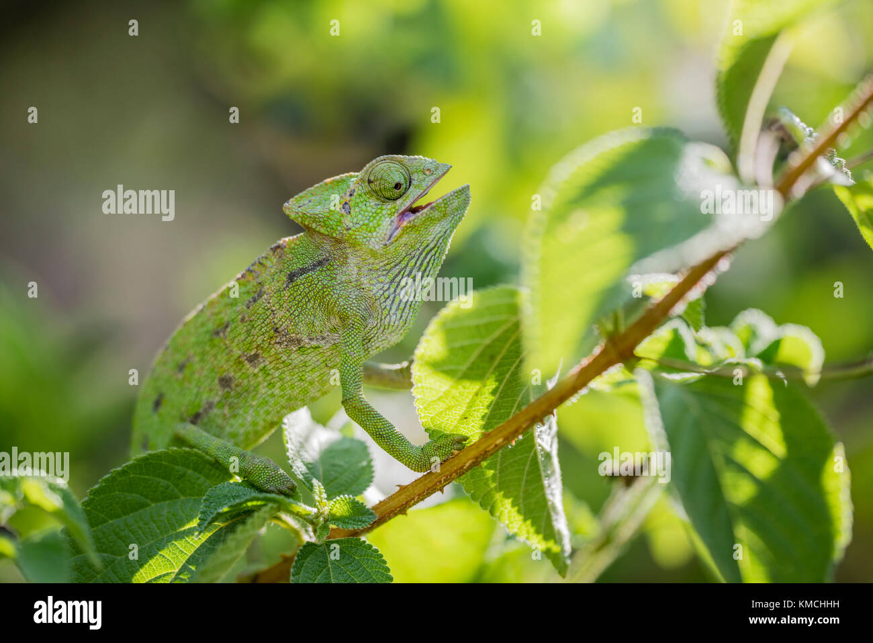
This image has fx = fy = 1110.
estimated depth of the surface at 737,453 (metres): 0.210
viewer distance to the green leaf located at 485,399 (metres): 0.193
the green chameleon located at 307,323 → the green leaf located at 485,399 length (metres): 0.056
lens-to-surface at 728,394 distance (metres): 0.212
